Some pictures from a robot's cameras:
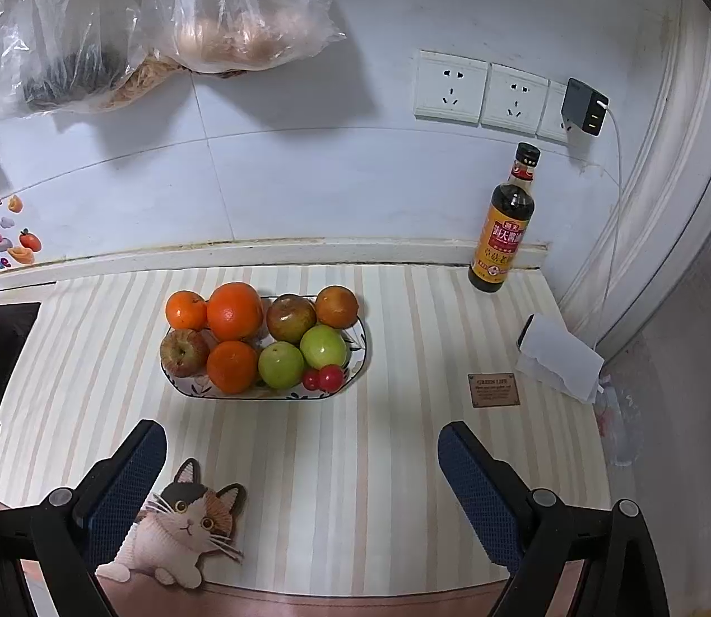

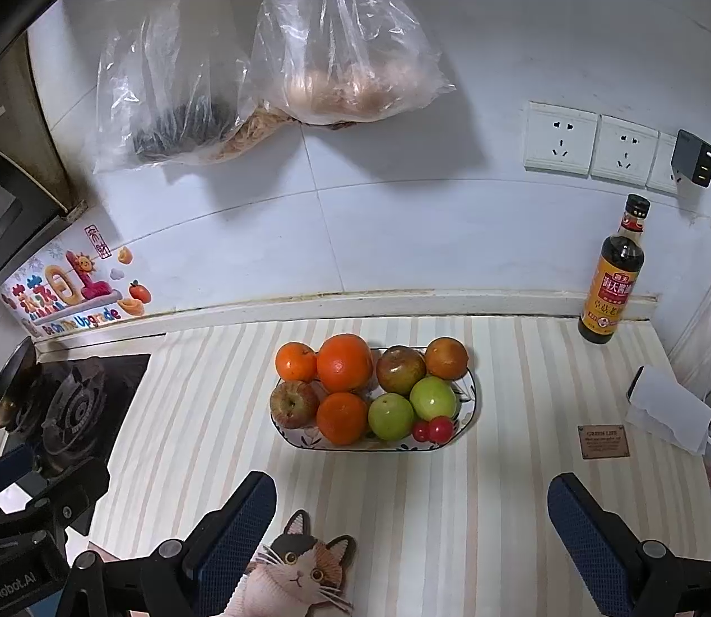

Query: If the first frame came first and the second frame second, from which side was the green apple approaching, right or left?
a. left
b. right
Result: a.
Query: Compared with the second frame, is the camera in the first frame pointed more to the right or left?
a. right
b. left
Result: a.
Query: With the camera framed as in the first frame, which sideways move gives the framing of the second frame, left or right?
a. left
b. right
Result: a.
